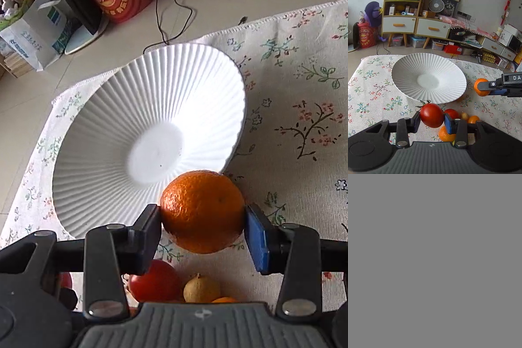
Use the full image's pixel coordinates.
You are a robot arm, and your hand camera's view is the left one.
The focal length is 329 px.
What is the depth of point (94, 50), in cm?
132.9
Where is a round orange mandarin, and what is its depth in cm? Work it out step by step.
Location: (202, 216)
Endpoints: (202, 170), (202, 254)
Size in pixels = 254 - 170 = 84 px
True size ≈ 3.6 cm
Depth = focal length × true size / size in pixels = 329 × 3.6 / 84 = 14.1 cm
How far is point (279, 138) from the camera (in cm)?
25.2
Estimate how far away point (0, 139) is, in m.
1.358
